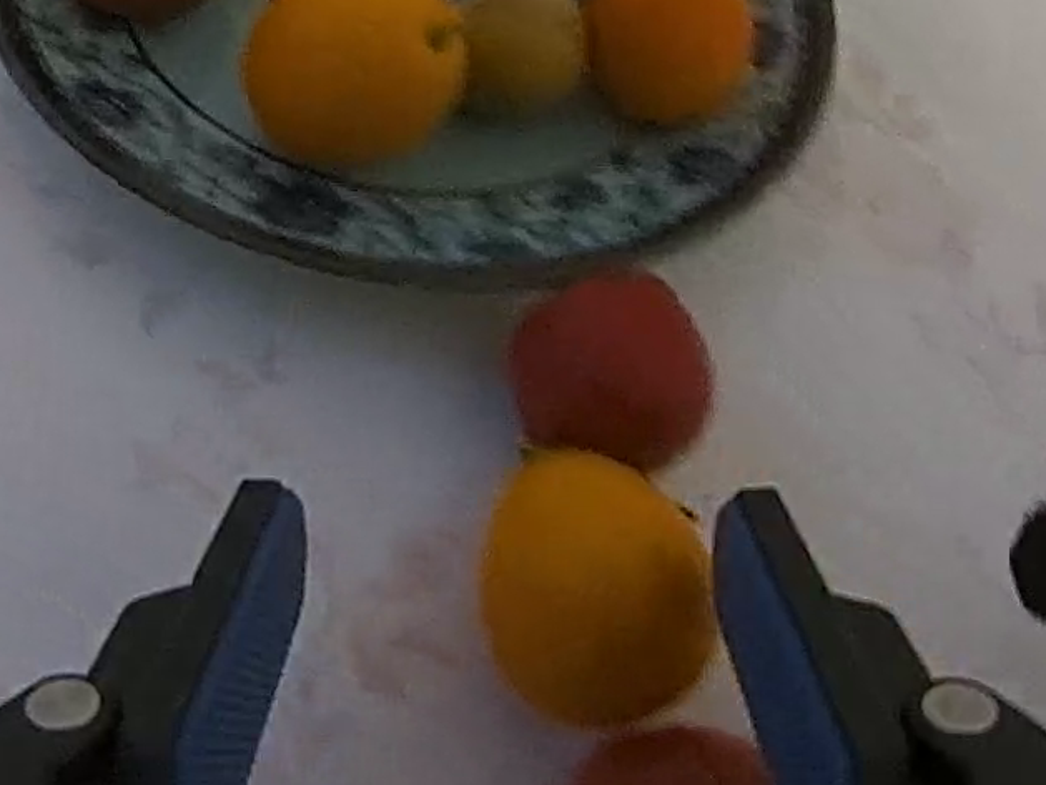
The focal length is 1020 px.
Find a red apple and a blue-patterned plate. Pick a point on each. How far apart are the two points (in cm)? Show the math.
Red apple: at (604, 360), depth ≈ 14.1 cm
Blue-patterned plate: at (539, 202), depth ≈ 17.6 cm
Difference across the image ≈ 2.5 cm
Depth difference = 17.6 − 14.1 = 3.5 cm
Distance = √(difference across the image² + depth difference²) = √(2.5² + 3.5²) = 4.3 cm
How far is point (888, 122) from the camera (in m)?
0.218
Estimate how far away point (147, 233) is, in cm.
16.3
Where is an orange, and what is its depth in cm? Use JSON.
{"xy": [594, 577], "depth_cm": 12.0}
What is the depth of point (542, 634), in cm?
12.0
